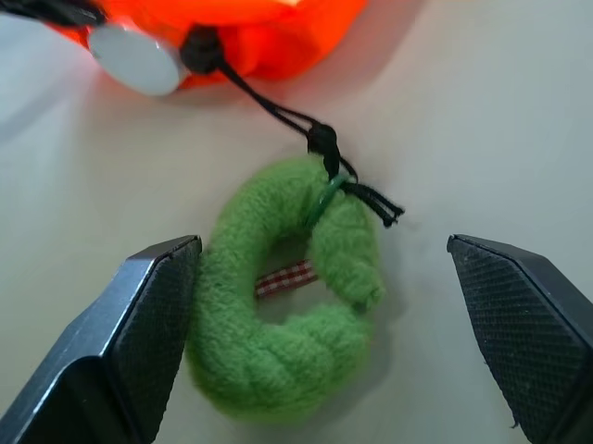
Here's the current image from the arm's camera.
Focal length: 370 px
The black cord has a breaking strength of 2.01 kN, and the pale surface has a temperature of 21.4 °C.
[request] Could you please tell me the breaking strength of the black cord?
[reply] 2.01 kN
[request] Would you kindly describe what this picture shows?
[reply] Two dark gripper fingers are on either side of a fuzzy green curled object with a black cord, lying on a pale surface near something bright orange.
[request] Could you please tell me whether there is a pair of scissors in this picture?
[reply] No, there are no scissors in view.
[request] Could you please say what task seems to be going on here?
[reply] The gripper seems to be about to pick up the fuzzy green object.
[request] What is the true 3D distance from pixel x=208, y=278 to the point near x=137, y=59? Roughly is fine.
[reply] Roughly 10cm.
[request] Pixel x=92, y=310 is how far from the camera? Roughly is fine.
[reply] Somewhere near 6cm.
